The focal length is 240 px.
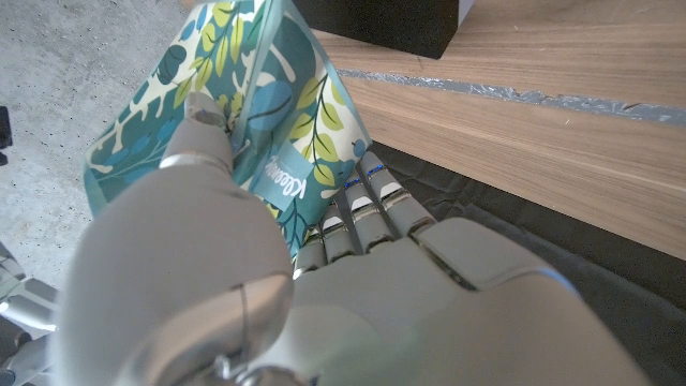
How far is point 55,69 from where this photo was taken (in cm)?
70.9

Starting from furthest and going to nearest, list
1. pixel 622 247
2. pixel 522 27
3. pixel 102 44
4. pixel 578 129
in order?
pixel 102 44 → pixel 622 247 → pixel 578 129 → pixel 522 27

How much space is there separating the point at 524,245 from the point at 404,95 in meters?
0.325

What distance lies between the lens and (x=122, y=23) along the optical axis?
2.446ft

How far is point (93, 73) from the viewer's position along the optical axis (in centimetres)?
75.4

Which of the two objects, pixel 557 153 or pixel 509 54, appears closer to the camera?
pixel 509 54

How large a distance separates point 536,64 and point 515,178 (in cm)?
23.8

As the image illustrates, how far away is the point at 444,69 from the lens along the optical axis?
298 millimetres

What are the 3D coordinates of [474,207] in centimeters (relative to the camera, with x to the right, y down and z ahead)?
(28.3, 1.7, 49.7)

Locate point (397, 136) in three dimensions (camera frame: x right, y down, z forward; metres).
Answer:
(0.143, -0.137, 0.578)

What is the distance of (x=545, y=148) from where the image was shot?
12.12 inches

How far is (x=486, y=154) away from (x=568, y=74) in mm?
200

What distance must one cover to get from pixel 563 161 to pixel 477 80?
5.99 inches

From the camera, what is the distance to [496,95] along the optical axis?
283mm

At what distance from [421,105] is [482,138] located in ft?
0.348

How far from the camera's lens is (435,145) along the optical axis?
0.494 metres

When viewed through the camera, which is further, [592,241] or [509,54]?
[592,241]

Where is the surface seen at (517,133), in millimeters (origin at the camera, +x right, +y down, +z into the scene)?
(236, -79, 316)

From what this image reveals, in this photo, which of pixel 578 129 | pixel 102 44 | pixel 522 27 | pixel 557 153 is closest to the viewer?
pixel 522 27

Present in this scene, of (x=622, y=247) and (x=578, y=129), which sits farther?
(x=622, y=247)

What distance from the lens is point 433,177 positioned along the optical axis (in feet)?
1.895

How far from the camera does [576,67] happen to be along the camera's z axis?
20.4 cm

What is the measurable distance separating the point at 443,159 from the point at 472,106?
0.208 m
